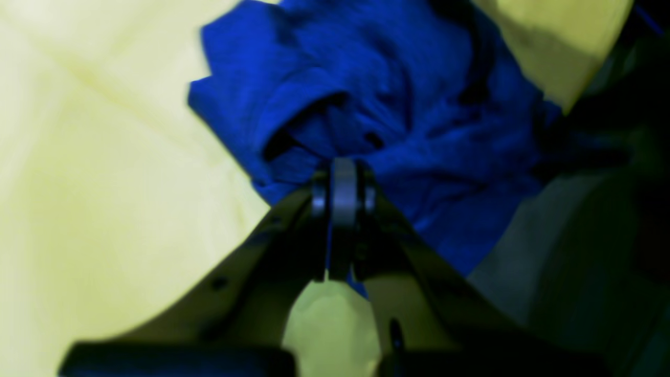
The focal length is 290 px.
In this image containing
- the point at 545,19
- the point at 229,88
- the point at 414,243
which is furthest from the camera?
the point at 545,19

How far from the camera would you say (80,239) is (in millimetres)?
154

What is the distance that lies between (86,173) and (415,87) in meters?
0.19

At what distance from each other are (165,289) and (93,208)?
59 mm

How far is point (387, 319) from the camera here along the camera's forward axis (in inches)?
3.25

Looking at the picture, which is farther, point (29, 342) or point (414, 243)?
point (29, 342)

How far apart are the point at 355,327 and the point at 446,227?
9.0 cm

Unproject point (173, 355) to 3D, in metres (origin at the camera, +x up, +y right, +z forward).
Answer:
(-0.021, -0.021, 0.036)

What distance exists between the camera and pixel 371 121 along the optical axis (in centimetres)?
16.5

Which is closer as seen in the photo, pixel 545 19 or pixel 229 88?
pixel 229 88

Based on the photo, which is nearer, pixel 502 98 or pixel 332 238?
pixel 332 238

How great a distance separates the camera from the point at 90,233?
0.15 m

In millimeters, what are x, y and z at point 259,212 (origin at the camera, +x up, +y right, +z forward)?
(-13, -49, 174)

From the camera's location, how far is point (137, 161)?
0.520ft

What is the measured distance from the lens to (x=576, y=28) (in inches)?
8.46

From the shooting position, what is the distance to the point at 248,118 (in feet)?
0.48

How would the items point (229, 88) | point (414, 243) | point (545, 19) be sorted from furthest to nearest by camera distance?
point (545, 19), point (229, 88), point (414, 243)

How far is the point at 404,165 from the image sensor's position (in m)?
0.16

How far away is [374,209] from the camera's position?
0.291 ft

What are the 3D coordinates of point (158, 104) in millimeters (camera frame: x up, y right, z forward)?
(49, -103, 160)

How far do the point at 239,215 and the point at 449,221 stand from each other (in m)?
0.13

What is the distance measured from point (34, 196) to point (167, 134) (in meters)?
0.07

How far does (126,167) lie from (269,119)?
88 millimetres
